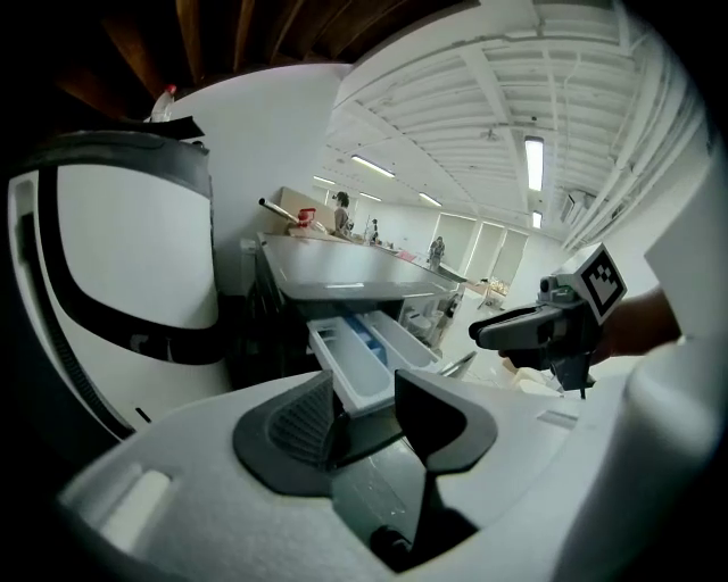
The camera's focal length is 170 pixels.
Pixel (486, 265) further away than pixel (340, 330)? Yes
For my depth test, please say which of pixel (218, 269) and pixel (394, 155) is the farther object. Between pixel (218, 269) and pixel (394, 155), the one lying at greater depth is pixel (394, 155).
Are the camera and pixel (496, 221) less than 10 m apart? Yes
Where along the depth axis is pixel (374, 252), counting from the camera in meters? Pixel (374, 252) has a depth from the camera of 0.74 m.
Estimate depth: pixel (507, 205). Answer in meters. The picture puts pixel (507, 205) at a depth of 3.43 m.
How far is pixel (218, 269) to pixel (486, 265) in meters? The real-world distance between pixel (218, 269) and pixel (486, 265) is approximately 6.55 m.
